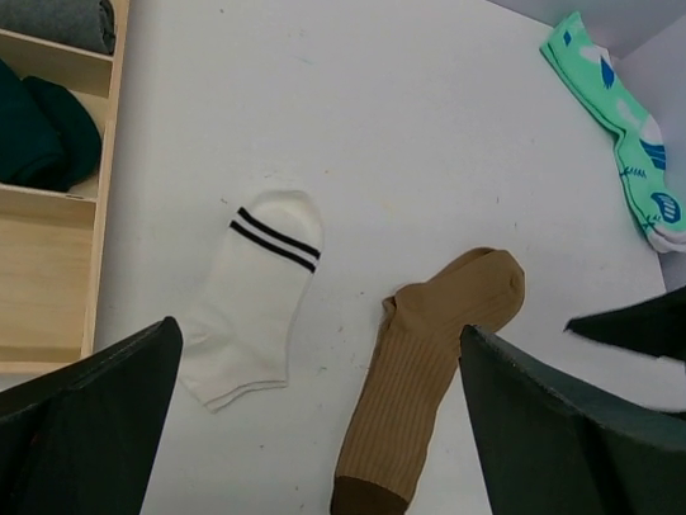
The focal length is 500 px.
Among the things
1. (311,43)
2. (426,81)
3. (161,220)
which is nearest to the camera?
(161,220)

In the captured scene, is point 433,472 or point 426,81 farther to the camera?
point 426,81

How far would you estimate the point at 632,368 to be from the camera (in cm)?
59.7

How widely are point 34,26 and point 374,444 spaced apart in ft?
1.310

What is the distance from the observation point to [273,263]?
1.364ft

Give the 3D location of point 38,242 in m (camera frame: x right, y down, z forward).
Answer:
(-0.213, -0.010, 0.343)

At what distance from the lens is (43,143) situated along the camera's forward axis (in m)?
0.320

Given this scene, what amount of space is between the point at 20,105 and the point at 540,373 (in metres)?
0.355

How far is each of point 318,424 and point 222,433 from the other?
0.079 meters

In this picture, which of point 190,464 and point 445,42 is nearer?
point 190,464

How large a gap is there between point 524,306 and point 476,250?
0.085 metres

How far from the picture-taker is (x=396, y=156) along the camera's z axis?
0.519 m

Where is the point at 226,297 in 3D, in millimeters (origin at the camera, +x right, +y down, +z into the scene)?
(-92, 32, 390)

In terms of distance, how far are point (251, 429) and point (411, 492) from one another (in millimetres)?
149

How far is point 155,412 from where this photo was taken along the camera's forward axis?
0.421ft

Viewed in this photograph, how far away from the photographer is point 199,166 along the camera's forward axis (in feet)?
1.366

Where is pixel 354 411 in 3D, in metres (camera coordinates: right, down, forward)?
(0.010, 0.130, 0.414)

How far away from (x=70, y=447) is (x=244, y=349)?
0.299 meters

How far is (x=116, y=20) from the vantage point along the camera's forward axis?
1.253 ft

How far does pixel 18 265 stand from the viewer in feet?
1.095

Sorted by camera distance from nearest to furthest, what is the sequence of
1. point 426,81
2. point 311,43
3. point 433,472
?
point 433,472
point 311,43
point 426,81

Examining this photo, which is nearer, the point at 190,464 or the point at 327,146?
the point at 190,464

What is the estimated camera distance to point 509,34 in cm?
67.2
